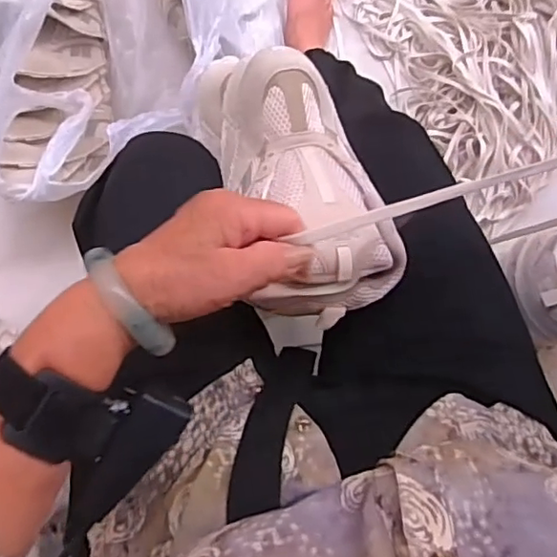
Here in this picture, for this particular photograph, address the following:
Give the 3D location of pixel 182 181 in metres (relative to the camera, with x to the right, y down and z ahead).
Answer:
(-0.084, -0.088, 0.493)

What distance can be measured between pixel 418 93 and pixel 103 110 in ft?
1.569

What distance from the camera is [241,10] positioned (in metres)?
0.677

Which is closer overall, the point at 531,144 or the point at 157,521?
the point at 157,521

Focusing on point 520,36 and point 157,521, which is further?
point 520,36

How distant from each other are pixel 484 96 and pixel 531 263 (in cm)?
27.8

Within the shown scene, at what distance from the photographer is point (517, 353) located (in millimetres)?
494

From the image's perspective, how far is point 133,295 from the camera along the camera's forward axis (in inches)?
11.14

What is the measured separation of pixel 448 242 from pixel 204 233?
0.945 feet

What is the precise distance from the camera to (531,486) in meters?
0.273

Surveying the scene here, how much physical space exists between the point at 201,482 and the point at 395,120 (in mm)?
378

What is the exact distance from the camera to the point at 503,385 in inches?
19.45

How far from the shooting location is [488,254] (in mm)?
515

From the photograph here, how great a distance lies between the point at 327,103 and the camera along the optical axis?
0.462 metres

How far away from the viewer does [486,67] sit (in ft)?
2.816

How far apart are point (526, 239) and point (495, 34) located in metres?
0.344

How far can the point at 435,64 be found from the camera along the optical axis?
87.1cm

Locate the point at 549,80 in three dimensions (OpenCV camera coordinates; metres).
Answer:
(0.416, -0.310, 0.873)

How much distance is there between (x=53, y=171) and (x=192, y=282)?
466 millimetres

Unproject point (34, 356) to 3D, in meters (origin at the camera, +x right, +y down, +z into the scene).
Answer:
(-0.115, 0.034, 0.275)
